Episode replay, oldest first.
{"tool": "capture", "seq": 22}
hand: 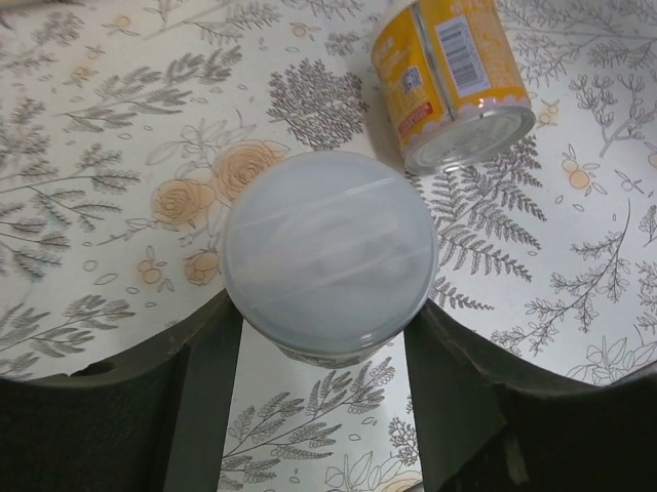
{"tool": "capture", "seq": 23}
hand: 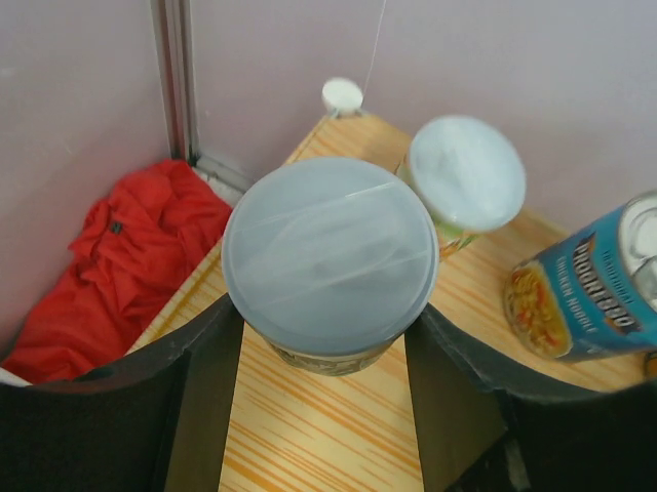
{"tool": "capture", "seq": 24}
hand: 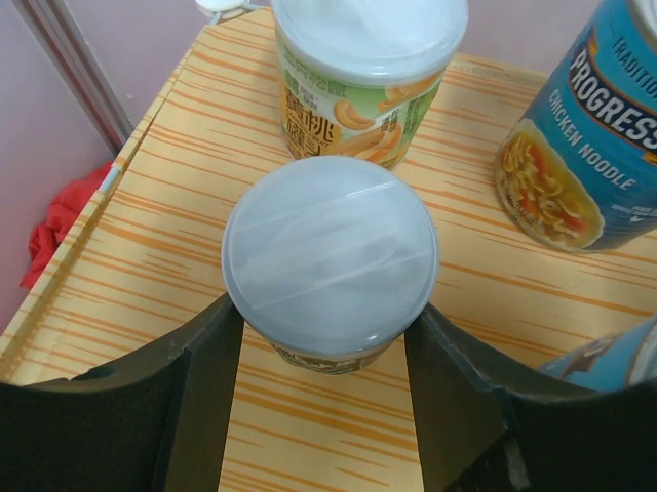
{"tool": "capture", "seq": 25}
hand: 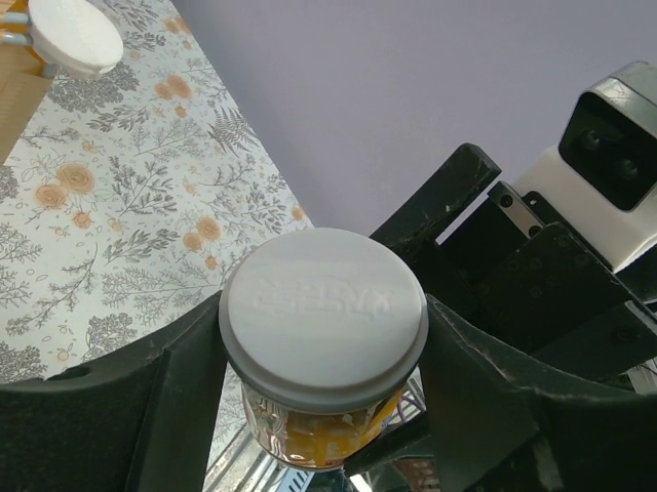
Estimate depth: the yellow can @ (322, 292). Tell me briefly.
0.122 meters.
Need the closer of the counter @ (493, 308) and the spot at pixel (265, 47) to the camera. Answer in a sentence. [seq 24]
The counter @ (493, 308) is nearer.
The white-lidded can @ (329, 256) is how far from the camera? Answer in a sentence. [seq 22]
It's roughly 0.121 meters from the lens.
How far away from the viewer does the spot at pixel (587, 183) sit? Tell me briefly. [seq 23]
Looks like 0.413 meters.
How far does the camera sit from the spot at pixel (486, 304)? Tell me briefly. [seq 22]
Somewhere near 0.216 meters.
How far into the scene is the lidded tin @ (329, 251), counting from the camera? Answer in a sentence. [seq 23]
I'd say 0.126 meters.
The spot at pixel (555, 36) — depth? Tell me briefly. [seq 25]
0.584 meters.
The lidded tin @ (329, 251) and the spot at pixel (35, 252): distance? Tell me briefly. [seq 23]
Roughly 0.472 meters.
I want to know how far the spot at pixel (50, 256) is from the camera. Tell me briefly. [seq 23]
About 0.485 meters.
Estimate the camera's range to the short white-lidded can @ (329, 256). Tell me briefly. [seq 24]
About 0.112 meters from the camera.
